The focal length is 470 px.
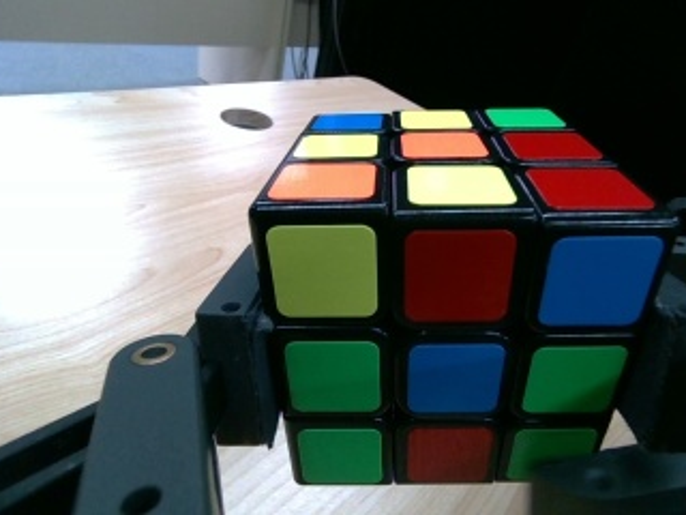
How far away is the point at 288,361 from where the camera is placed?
79mm

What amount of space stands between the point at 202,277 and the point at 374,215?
226mm

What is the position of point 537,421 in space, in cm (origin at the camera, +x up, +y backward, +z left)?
(-2.8, -7.7, -3.3)

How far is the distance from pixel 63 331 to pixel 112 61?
1550 millimetres

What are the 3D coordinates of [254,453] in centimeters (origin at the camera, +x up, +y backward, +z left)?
(-8.2, -19.8, 3.7)

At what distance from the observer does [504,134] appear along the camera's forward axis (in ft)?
0.289

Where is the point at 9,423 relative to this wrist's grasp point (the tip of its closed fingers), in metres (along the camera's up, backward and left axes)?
(-0.062, -0.081, 0.148)

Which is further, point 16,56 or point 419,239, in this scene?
point 16,56

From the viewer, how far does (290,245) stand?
6.9 centimetres

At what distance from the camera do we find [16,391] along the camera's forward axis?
0.202 metres

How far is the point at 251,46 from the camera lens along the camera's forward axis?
1.809 metres

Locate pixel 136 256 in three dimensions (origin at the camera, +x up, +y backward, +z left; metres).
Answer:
(0.001, -0.278, 0.117)

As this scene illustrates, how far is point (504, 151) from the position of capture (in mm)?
81

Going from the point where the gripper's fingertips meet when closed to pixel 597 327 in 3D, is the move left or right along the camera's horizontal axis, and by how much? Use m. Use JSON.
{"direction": "right", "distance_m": 0.018}

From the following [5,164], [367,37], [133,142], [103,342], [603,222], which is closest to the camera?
[603,222]

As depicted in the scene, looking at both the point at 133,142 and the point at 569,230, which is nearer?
the point at 569,230

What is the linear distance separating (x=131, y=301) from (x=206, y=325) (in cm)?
19.6

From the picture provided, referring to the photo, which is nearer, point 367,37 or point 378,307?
point 378,307

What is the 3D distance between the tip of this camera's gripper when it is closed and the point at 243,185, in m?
0.277

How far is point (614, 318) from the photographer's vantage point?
0.217 feet

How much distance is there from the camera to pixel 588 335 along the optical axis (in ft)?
0.223

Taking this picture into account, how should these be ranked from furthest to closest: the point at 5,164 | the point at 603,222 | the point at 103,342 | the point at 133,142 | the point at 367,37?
the point at 367,37 → the point at 133,142 → the point at 5,164 → the point at 103,342 → the point at 603,222

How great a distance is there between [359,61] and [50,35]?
84.6 cm

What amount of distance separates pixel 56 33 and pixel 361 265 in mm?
1630

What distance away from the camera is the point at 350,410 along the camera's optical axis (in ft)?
0.270

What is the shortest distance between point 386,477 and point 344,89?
56.7 centimetres

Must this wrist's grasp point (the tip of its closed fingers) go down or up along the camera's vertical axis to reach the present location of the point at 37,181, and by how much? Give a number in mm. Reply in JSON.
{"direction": "up", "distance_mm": 51}
